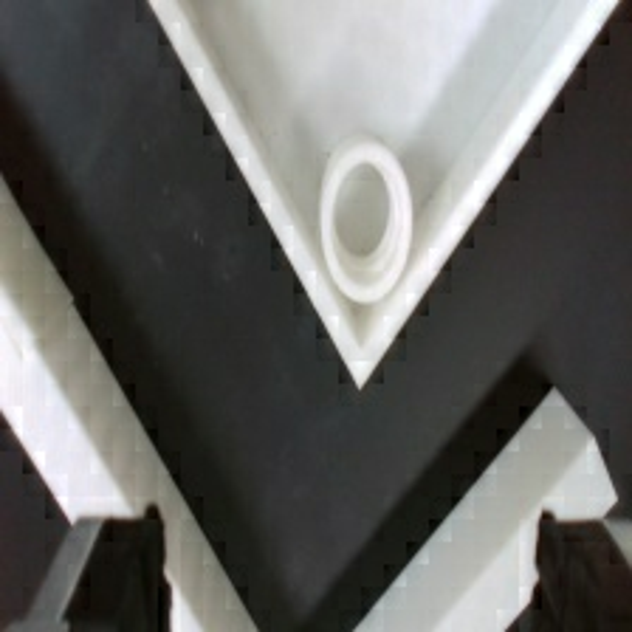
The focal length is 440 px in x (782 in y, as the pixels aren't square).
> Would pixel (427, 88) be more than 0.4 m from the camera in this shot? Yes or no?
No
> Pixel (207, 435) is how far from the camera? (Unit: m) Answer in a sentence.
It's 0.200 m away.
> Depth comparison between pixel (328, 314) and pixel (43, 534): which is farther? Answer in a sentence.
That would be pixel (43, 534).
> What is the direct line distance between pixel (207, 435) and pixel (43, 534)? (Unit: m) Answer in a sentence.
It comes to 0.079 m.
